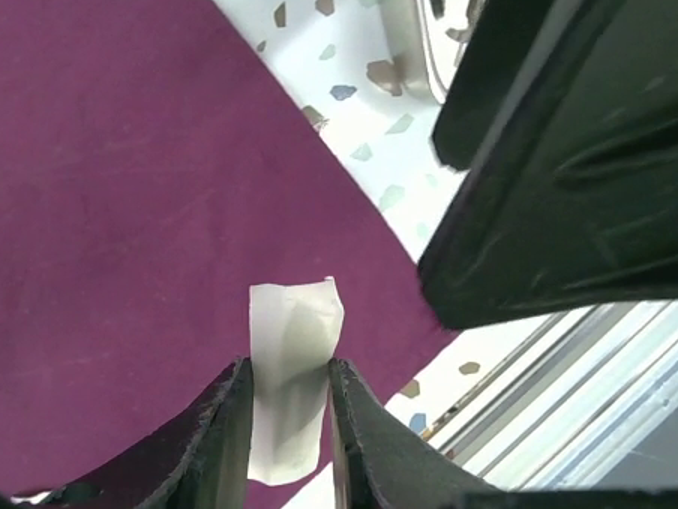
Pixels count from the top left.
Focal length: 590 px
Question: the point at (x=296, y=90) further than 10 centimetres from cam
Answer yes or no.
Answer: Yes

Question: What distance is the point at (x=513, y=104) from the camera at? Write numbers in words.
Answer: Eight centimetres

Question: How far off is the point at (x=302, y=317) from whoever took this picture? Write numbers in words.
Answer: Thirteen centimetres

Question: For this image, determine the depth of the point at (x=432, y=412). Write numbers in words.
Answer: Thirty-three centimetres

Question: So how far away from us is the point at (x=450, y=439) in this picture? Write numbers in words.
Answer: Thirty-four centimetres

